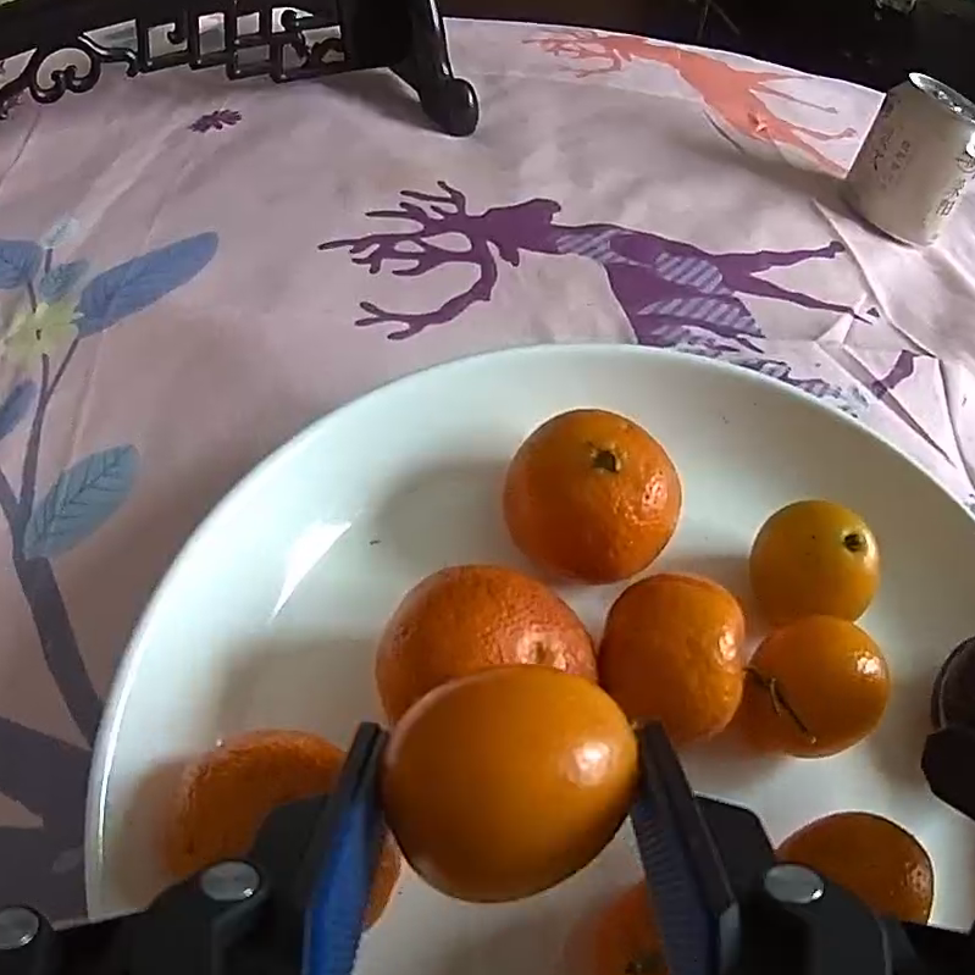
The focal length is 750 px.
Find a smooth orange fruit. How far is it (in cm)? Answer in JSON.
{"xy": [592, 499], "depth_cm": 17.1}
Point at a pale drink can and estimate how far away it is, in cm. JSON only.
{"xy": [924, 153], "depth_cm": 31.0}
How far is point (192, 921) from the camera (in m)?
0.07
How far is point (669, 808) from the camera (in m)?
0.10
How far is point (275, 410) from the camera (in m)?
0.22
